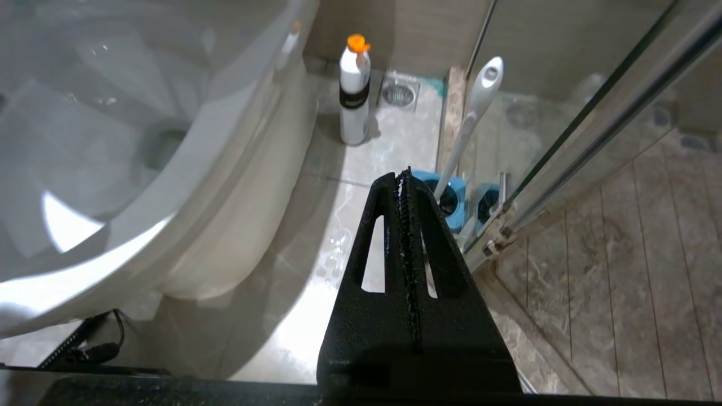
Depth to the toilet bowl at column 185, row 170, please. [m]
The toilet bowl at column 185, row 170 sits about 0.362 m away.

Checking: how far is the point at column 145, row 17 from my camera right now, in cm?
I'd estimate 48.6 cm.

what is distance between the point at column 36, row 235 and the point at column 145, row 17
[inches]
12.3 in

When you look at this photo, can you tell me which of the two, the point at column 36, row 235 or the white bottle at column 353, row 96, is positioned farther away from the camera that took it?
the white bottle at column 353, row 96

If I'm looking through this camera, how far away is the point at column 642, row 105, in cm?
22.9 cm, roughly.

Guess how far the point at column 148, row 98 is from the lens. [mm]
Roughly 570 mm.

